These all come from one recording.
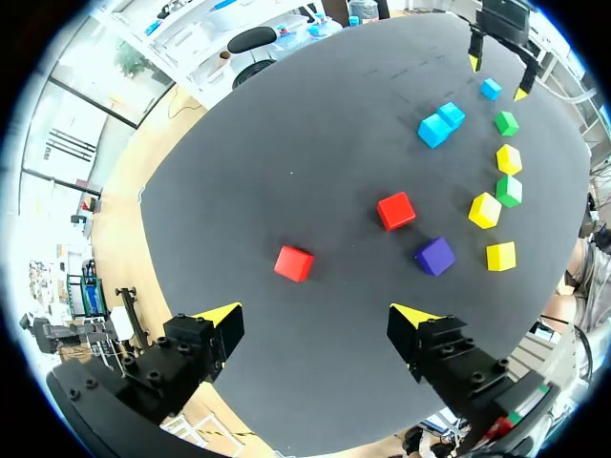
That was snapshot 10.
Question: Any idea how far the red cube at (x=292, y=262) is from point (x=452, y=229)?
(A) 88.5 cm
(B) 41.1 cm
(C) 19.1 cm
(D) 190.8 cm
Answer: C

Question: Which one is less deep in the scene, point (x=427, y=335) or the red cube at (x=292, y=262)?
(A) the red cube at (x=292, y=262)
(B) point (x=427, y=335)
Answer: B

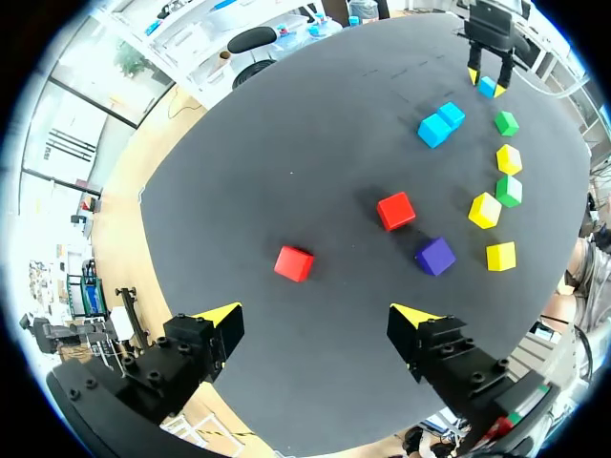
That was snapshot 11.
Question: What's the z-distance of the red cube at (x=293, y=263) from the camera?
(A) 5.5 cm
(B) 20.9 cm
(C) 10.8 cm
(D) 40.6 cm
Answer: B

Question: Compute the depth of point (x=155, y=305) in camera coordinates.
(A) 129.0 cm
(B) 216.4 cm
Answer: A

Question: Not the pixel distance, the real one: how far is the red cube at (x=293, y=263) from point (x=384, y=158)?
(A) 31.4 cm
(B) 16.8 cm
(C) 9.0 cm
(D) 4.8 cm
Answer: B

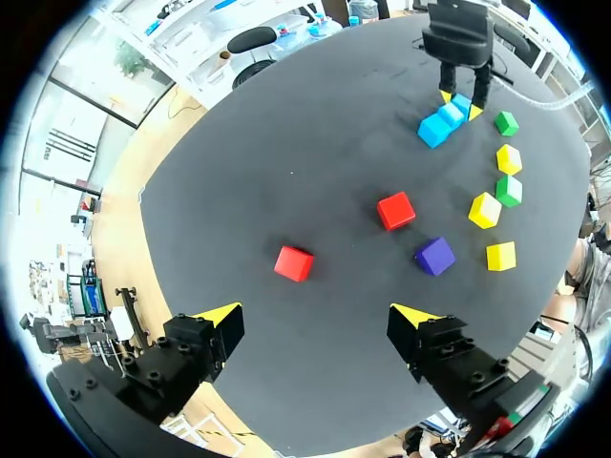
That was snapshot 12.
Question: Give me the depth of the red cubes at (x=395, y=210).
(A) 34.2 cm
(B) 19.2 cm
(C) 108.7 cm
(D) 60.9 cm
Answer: B

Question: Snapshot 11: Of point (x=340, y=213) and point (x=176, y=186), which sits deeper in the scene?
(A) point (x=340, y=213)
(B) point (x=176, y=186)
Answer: B

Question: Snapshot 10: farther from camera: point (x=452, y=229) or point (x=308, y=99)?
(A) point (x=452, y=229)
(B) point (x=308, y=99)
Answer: B

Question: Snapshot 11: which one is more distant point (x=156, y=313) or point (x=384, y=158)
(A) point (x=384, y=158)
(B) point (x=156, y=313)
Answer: B

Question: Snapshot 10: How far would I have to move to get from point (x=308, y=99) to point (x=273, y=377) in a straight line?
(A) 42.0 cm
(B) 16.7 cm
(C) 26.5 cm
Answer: A

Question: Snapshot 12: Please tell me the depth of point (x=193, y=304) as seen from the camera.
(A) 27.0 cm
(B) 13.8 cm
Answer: A

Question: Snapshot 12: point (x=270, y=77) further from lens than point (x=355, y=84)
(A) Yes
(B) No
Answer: A

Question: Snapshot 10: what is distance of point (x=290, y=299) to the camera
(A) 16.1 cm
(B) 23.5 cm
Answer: B

